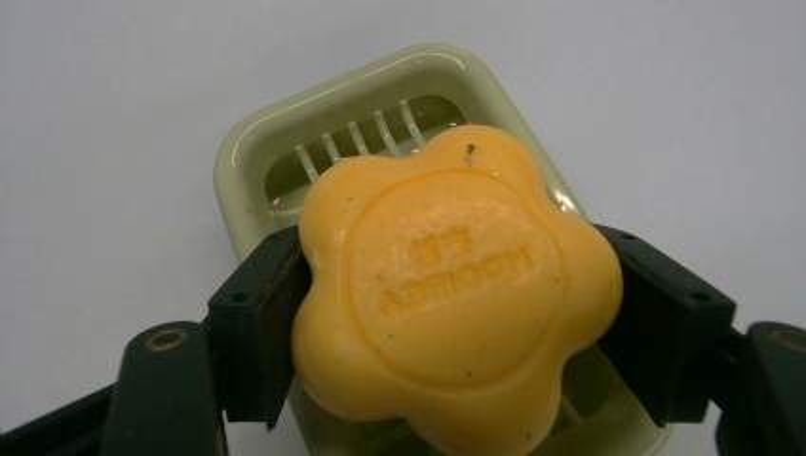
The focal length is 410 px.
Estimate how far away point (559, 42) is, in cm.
15.8
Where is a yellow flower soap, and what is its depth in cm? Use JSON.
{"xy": [466, 289], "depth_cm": 6.6}
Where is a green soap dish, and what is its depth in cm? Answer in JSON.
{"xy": [377, 111], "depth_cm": 12.7}
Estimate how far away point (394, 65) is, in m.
0.121
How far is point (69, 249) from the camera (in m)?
0.140
